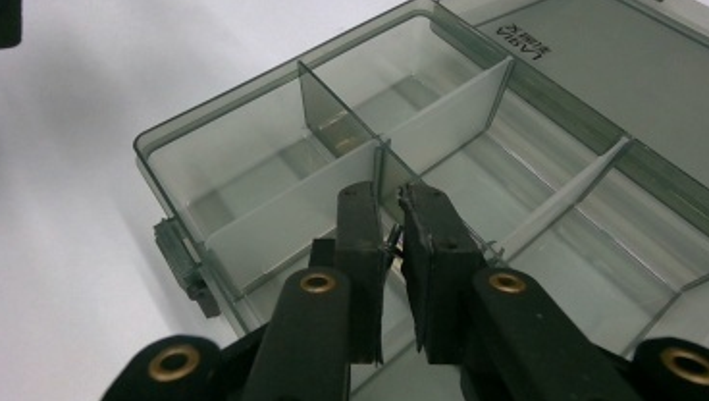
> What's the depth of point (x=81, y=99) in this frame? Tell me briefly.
The camera is 20.1 cm from point (x=81, y=99).
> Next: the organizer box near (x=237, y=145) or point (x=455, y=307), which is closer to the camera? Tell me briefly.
Point (x=455, y=307).
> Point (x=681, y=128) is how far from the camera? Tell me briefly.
18.5 cm.
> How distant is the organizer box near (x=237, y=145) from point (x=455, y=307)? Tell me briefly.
It's about 11.7 cm.
